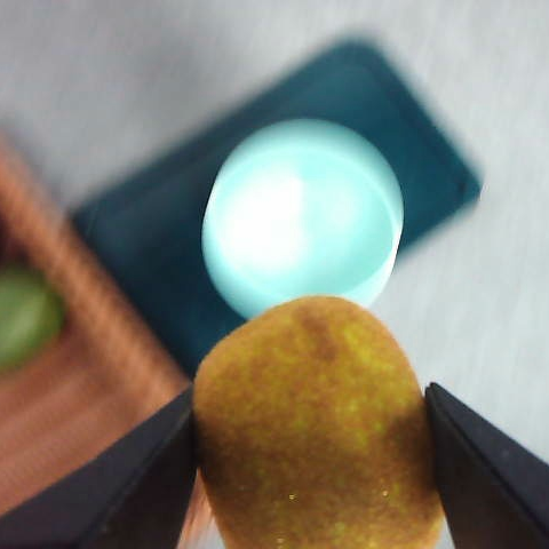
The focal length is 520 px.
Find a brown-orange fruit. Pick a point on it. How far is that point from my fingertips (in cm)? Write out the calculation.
Where the fingertips would meet: at (320, 400), depth ≈ 12.3 cm
Brown-orange fruit: at (313, 440), depth ≈ 9.6 cm
Ahead = object depth − fingertip depth = 9.6 − 12.3 = -2.7 cm
Right of the fingertips ≈ -0.1 cm
Down from the fingertips ≈ 0.1 cm
Straight-line distance = √(ahead² + right² + down²) = √((-2.7)² + (-0.1)² + 0.1²) = 2.7 cm
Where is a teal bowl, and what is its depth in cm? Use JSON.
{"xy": [303, 217], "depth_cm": 36.5}
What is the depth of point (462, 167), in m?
0.396
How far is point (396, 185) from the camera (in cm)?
39.0
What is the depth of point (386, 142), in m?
0.393
